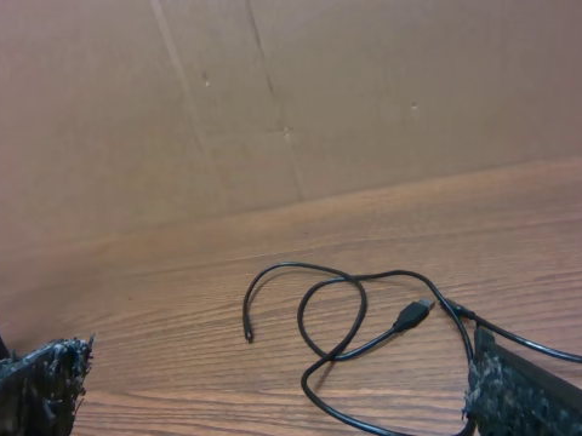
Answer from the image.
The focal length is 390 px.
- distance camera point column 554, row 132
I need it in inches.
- 21.0 in
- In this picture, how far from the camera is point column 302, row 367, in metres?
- 0.339 m
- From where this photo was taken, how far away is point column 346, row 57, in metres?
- 0.546 m
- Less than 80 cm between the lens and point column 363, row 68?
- yes
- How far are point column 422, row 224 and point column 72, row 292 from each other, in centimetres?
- 52.1 cm
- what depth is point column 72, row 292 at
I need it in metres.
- 0.594 m
